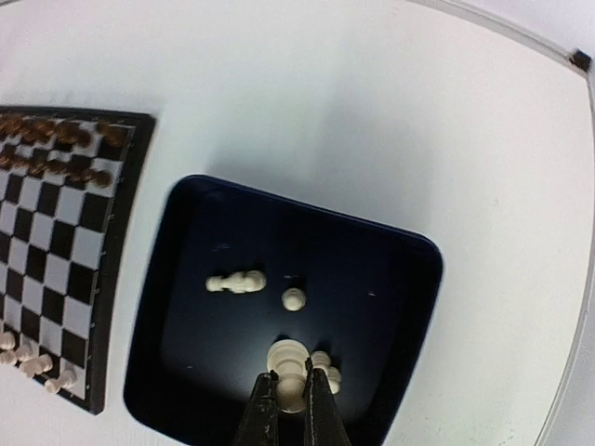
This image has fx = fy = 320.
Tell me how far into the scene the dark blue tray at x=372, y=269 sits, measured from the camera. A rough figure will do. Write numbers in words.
two hundred thirty-nine millimetres

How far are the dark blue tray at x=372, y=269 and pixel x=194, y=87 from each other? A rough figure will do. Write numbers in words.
two hundred twenty millimetres

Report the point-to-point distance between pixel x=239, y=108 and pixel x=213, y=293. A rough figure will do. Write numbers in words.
one hundred fifty-six millimetres

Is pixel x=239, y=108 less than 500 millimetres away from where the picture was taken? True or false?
true

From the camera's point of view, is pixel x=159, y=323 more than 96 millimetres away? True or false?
true

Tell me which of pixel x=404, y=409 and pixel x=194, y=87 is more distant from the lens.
pixel x=194, y=87

